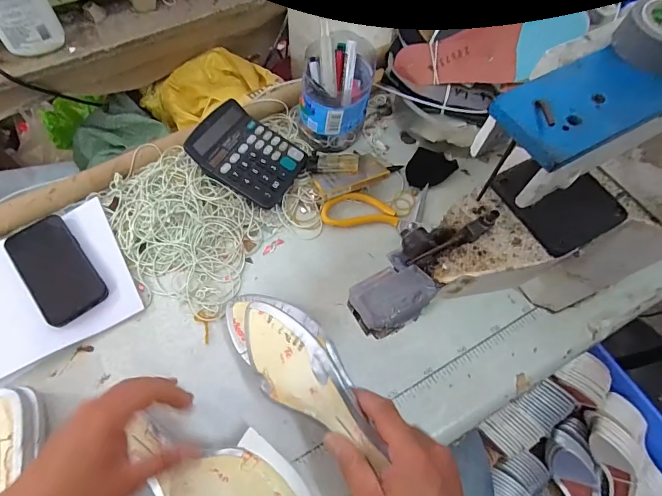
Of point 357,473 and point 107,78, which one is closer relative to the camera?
point 357,473

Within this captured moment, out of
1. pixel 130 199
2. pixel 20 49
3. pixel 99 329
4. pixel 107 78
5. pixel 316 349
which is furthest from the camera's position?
pixel 107 78

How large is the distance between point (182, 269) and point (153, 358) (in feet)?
0.38

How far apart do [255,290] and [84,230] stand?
0.815ft

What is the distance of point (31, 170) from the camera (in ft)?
3.24

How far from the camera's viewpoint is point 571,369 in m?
0.98

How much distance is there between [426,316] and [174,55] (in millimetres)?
832

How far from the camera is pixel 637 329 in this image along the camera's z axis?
126.8 centimetres

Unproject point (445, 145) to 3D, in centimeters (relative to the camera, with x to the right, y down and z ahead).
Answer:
(16.5, -15.1, 59.2)

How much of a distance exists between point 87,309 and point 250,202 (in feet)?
0.80

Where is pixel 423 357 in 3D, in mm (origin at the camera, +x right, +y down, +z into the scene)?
(106, 129, 469)

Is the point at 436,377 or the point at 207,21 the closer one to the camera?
the point at 436,377

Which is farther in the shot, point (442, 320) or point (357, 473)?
point (442, 320)

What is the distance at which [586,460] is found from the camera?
0.95 metres

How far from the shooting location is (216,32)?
0.88 metres

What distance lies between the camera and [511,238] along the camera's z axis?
332mm

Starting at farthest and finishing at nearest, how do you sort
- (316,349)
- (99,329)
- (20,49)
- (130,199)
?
(20,49)
(130,199)
(99,329)
(316,349)

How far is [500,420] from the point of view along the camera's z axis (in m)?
0.91

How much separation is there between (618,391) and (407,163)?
2.867 ft

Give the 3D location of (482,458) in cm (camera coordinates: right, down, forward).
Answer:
(19.3, 27.3, 52.5)

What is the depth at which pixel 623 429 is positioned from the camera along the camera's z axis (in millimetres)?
928

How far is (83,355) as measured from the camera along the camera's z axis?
0.44 metres

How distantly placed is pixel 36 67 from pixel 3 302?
51.7cm
